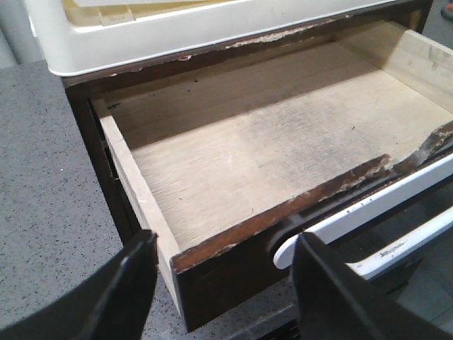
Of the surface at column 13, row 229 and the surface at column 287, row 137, the surface at column 287, row 137 is higher.
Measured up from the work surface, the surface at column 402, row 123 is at 12 centimetres.
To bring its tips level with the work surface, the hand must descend 23 centimetres.
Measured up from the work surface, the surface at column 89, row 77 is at 21 centimetres.
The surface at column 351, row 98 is 12 centimetres above the work surface.
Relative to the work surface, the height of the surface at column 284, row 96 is 13 centimetres.
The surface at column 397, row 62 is 14 centimetres above the work surface.
